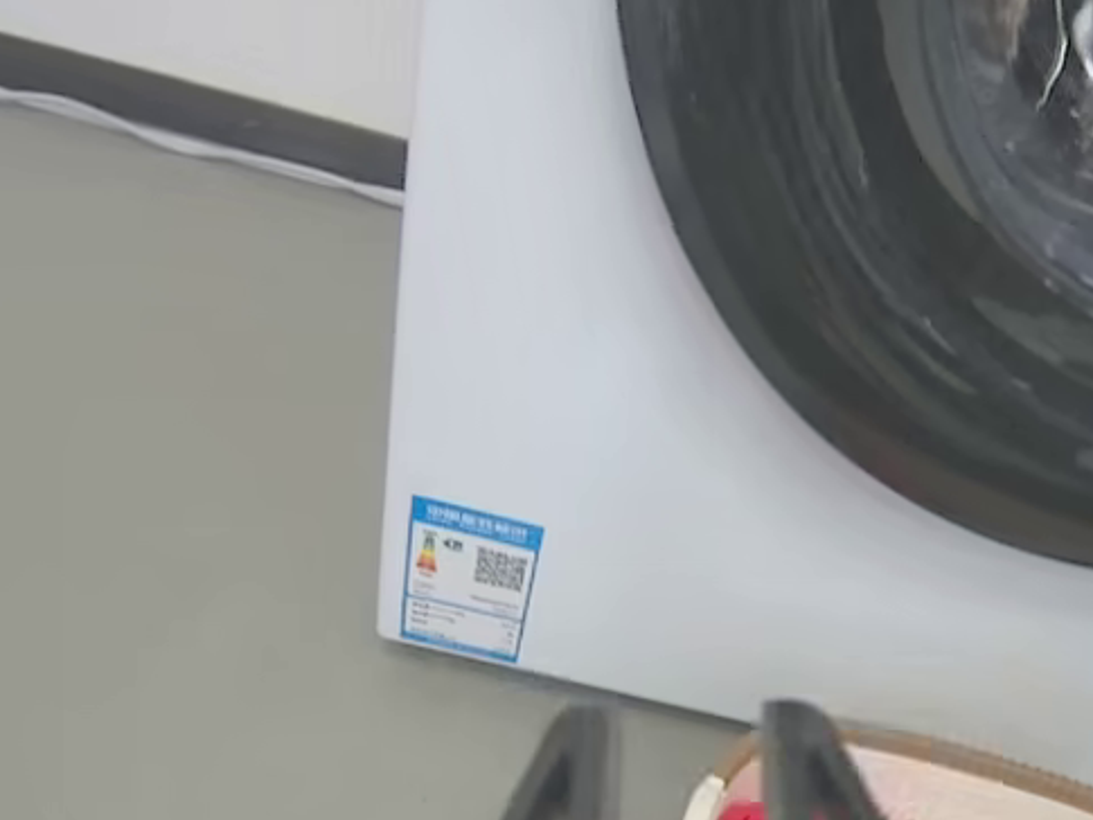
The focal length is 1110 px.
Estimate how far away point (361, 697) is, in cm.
59.3
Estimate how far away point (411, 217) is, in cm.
43.0
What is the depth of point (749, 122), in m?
0.38
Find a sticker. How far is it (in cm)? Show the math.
Pixel: (469, 550)
Endpoints: (405, 567), (531, 594)
Apparent span = sqrt((531 - 405)^2 + (594 - 567)^2) = 129 px
True span: about 6.5 cm
Distance = focal length * true span / apparent span = 1110 * 6.5 / 129 = 55.9 cm
